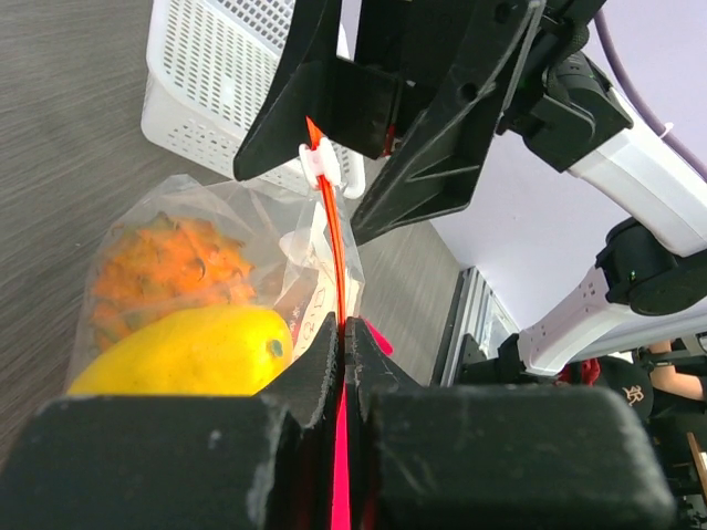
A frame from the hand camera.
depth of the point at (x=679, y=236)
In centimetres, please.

38.2 cm.

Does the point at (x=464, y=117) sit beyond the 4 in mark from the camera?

Yep.

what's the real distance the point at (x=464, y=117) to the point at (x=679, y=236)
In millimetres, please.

303 mm.

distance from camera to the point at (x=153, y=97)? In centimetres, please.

37.9 cm.

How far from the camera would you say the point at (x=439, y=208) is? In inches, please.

8.8 in.

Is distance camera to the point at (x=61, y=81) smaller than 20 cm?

Nope.

